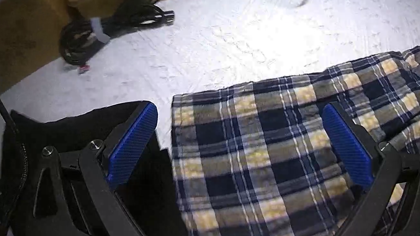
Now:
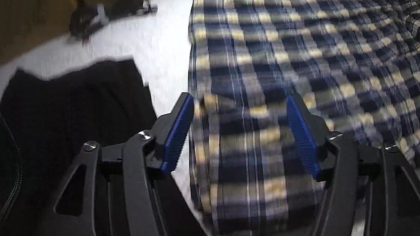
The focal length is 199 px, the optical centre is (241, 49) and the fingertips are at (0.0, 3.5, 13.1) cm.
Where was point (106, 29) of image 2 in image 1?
[107, 49]
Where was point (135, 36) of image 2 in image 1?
[143, 59]
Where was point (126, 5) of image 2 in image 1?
[129, 14]
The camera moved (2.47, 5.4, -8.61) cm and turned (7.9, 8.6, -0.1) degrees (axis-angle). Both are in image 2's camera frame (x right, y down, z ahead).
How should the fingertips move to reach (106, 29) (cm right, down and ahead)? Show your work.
In image 1: (107, 49)
Lens distortion: too large to triangulate
Estimated depth ≈ 25.2 cm
Right of the camera ≈ -20.8 cm
Down from the camera ≈ -3.1 cm
Offset = (right, down, depth) - fingertips = (-20.8, -3.1, 25.2) - (0.0, 3.5, 13.1) = (-20.8, -6.6, 12.1) cm
Between the fingers? no
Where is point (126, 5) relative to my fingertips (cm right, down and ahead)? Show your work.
In image 1: (129, 14)
Lens distortion: too large to triangulate
Estimated depth ≈ 26.9 cm
Right of the camera ≈ -18.2 cm
Down from the camera ≈ -6.9 cm
Offset = (right, down, depth) - fingertips = (-18.2, -6.9, 26.9) - (0.0, 3.5, 13.1) = (-18.2, -10.4, 13.8) cm
Between the fingers? no
